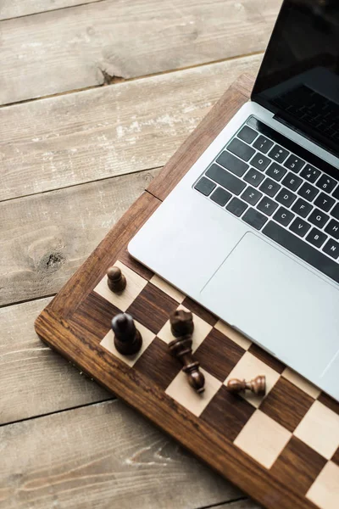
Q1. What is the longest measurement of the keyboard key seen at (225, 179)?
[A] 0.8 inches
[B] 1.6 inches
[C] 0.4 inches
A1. [B] 1.6 inches

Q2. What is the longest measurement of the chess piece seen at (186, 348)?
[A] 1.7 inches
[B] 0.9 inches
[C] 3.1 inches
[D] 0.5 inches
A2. [C] 3.1 inches

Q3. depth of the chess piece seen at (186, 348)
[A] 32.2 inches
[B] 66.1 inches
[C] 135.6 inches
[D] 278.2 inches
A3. [A] 32.2 inches

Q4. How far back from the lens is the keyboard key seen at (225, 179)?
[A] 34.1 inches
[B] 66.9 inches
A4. [A] 34.1 inches

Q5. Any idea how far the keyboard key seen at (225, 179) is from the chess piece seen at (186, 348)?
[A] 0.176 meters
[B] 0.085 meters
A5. [A] 0.176 meters

